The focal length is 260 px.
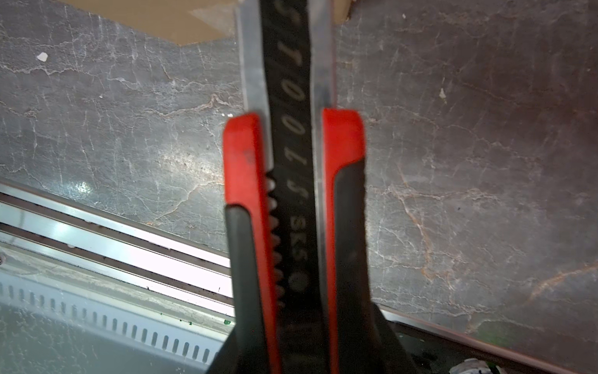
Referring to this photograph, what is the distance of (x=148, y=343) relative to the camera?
0.29 meters

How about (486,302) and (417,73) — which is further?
(486,302)

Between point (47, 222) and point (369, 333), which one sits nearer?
point (369, 333)

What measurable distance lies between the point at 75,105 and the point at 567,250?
0.44m

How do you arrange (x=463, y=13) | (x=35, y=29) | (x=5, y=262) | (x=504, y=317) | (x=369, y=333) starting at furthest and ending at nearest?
(x=5, y=262)
(x=504, y=317)
(x=35, y=29)
(x=463, y=13)
(x=369, y=333)

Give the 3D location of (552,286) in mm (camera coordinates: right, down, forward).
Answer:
(231, 84, 236)

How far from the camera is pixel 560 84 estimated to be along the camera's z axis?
18.8 centimetres

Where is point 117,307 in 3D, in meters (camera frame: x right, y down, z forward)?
(-0.184, 0.114, 0.280)

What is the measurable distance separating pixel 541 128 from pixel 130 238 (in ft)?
1.21

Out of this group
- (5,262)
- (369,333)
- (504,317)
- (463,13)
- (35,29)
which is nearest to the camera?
(369,333)

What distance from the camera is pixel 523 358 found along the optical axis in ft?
0.90

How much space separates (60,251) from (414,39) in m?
0.37

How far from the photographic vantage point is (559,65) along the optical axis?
185 millimetres

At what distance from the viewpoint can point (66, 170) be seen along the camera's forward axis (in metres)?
0.24

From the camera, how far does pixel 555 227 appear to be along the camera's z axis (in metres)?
0.22

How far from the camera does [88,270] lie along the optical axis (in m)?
0.27

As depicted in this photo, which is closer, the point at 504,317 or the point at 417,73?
the point at 417,73

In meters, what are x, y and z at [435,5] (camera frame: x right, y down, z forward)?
(0.099, -0.124, 0.181)

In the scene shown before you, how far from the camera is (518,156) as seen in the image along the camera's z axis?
20.6 centimetres

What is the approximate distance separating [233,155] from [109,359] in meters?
0.36

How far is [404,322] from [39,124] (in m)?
0.38

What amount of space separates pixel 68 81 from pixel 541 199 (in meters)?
0.41

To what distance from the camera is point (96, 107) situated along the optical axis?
0.734ft
